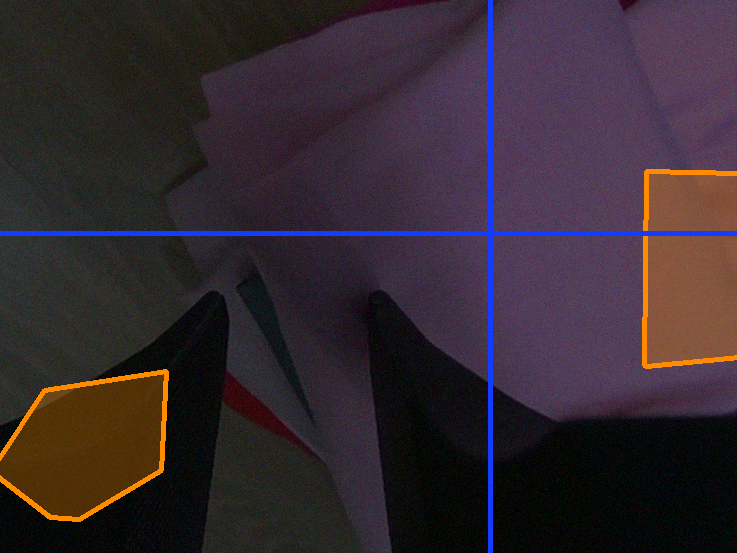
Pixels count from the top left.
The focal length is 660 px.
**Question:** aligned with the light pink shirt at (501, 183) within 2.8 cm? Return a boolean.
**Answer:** False

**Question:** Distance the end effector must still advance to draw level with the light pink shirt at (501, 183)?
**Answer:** 1.7 cm.

